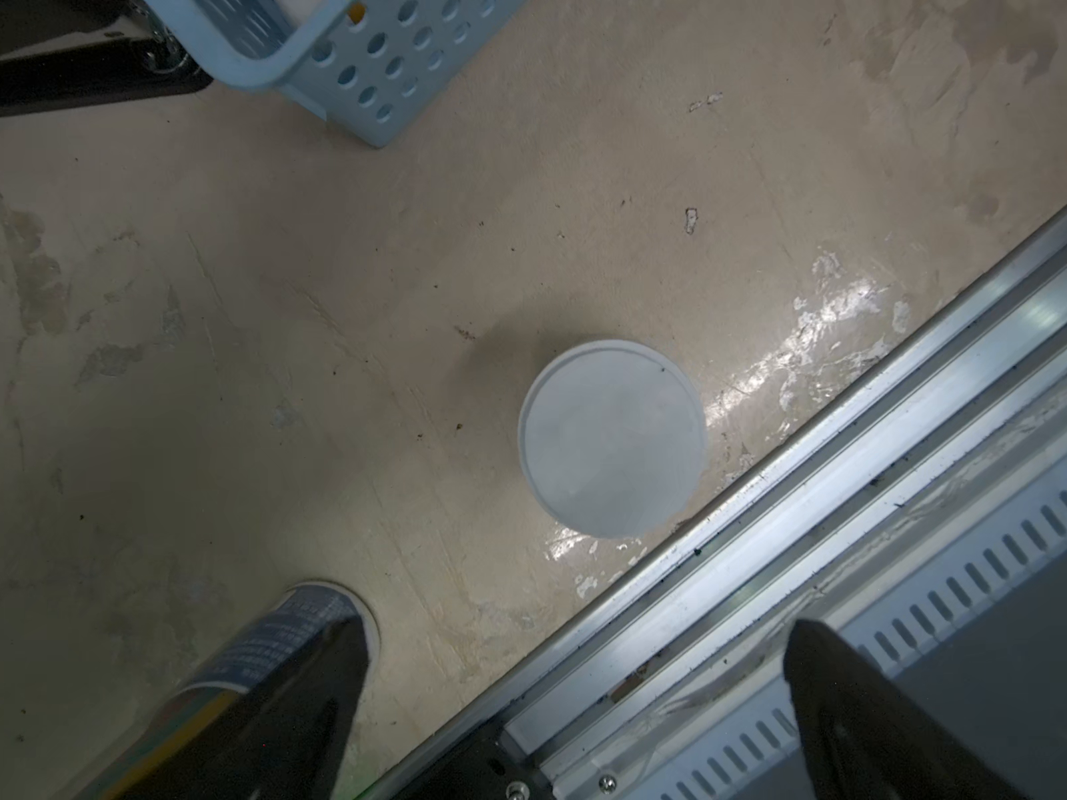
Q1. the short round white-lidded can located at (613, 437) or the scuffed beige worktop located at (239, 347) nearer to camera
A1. the short round white-lidded can

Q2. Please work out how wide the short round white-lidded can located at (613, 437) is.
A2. roughly 6.3 cm

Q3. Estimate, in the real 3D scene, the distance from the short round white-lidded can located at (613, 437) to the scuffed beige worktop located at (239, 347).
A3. roughly 20.1 cm

